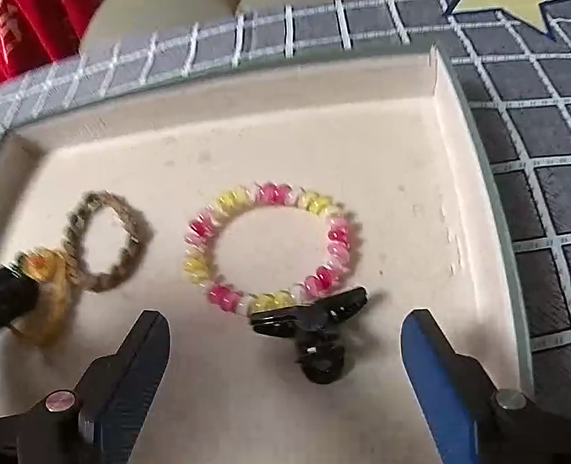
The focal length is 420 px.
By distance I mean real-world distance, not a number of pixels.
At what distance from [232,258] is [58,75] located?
29.4 cm

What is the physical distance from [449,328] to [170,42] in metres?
0.30

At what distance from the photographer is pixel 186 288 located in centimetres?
17.8

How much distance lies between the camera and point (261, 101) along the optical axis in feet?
0.72

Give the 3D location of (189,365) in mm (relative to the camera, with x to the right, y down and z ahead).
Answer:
(-39, 54, 159)

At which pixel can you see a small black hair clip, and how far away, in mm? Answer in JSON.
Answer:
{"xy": [312, 326], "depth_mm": 141}

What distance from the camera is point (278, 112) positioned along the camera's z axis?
0.734 feet

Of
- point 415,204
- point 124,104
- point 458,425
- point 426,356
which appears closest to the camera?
point 458,425

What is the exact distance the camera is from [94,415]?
73 mm

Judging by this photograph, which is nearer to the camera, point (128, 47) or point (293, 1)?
point (128, 47)

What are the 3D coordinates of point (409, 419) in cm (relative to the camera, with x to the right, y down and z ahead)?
(4.4, 6.7, 13.2)

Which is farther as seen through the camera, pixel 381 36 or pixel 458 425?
pixel 381 36

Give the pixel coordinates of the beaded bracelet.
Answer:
[272, 248]

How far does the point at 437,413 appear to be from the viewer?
3.46 inches

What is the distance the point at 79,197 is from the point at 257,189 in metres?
0.12

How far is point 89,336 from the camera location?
0.18 metres

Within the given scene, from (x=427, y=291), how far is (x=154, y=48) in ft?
0.94

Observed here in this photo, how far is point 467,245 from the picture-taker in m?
0.16

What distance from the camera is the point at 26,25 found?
0.63 meters
